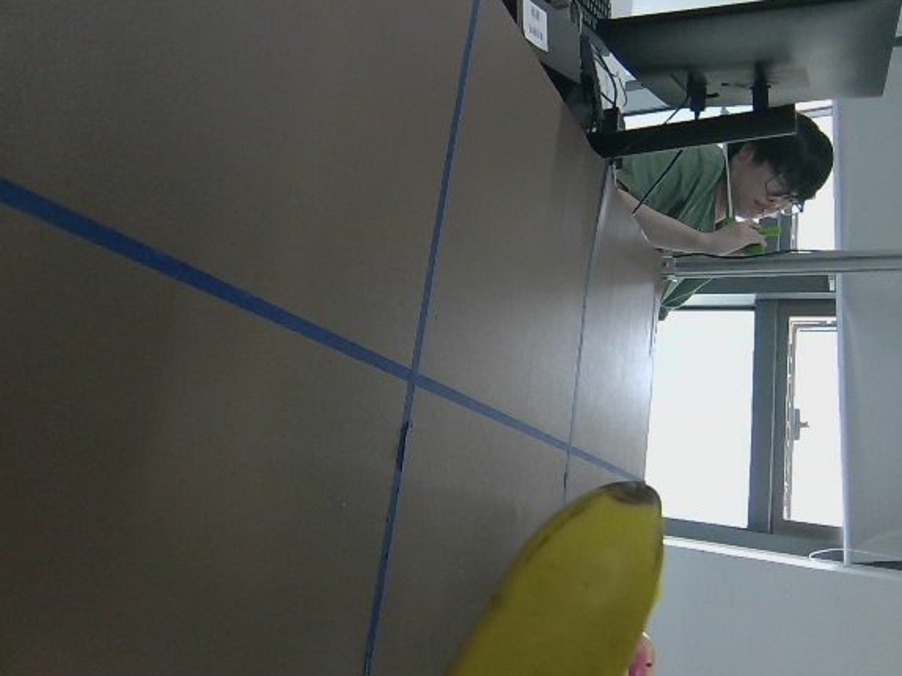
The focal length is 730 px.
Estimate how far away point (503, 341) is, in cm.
74.6
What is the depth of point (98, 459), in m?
0.347
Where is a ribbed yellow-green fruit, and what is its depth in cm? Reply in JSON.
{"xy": [557, 631], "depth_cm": 17.0}
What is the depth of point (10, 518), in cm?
31.1
